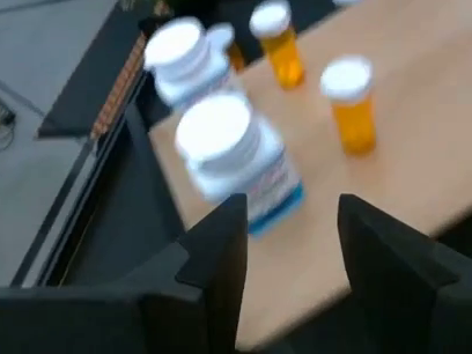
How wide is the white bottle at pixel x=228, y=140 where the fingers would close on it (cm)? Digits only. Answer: 4.7
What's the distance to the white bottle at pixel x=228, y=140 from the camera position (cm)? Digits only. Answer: 16.9
